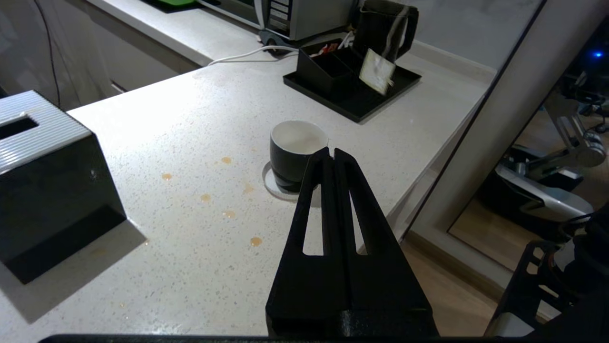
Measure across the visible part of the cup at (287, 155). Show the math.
Real size ≈ 10.8 cm
Opposite edges: (275, 177), (308, 122)
Size in pixels = √((308 - 275)² + (177 - 122)²) = 64 px
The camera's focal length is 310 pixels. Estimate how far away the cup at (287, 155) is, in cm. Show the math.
Distance from the camera = focal length · real size / size in pixels = 310 · 10.8 / 64 = 52.3 cm
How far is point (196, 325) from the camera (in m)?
0.361
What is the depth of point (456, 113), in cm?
83.7
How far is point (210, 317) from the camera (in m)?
0.370
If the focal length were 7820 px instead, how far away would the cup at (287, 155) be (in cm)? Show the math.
Distance from the camera = focal length · real size / size in pixels = 7820 · 10.8 / 64 = 1319.6 cm
